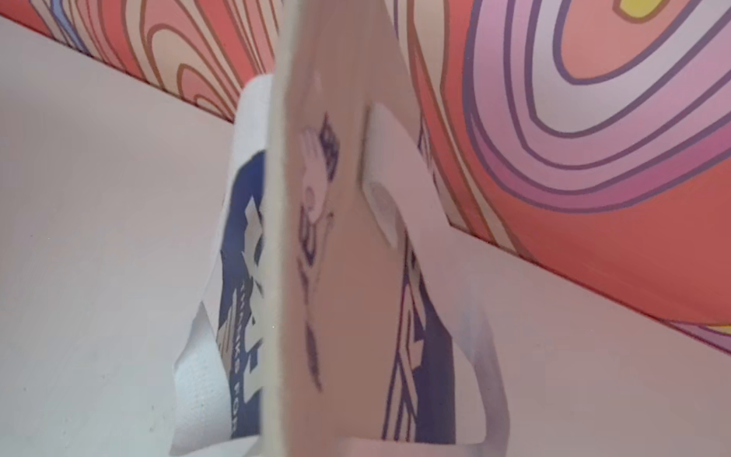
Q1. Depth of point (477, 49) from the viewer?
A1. The estimated depth of point (477, 49) from the camera is 35.6 cm.

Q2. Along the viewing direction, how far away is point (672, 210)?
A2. The distance between the lens and point (672, 210) is 37.8 cm.

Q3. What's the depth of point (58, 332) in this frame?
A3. The distance from the camera to point (58, 332) is 32.7 cm.

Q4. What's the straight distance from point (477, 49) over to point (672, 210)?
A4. Taking depth into account, point (477, 49) and point (672, 210) are 16.9 cm apart.

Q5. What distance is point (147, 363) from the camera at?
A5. The depth of point (147, 363) is 32.7 cm.

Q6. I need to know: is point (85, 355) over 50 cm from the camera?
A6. No

